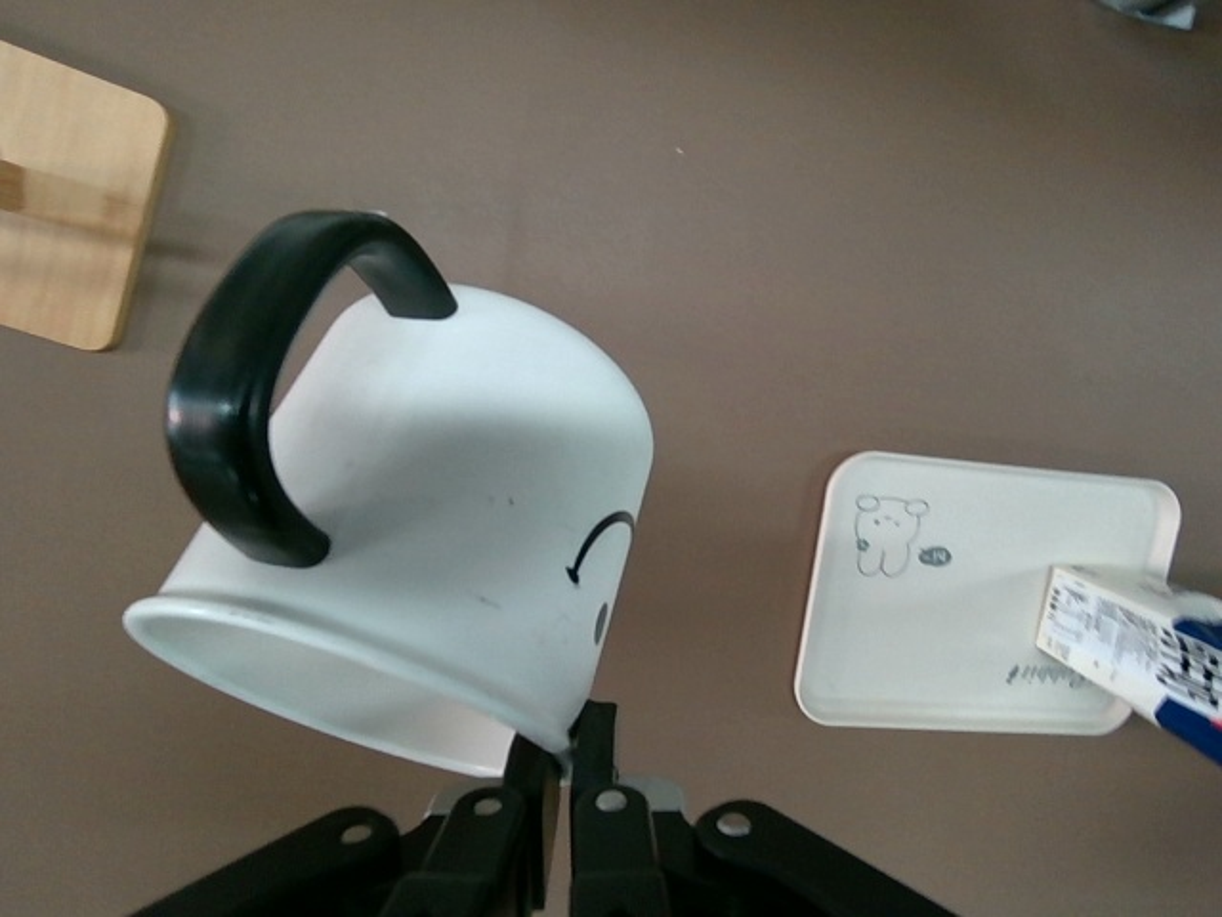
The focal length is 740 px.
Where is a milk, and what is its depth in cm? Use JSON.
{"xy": [1148, 650], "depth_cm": 50.5}
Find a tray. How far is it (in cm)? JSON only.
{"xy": [955, 631], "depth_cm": 59.1}
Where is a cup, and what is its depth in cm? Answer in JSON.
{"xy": [440, 497], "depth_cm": 13.0}
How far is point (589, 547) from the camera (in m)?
0.15
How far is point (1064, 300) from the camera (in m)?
0.56
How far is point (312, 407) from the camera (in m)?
0.14
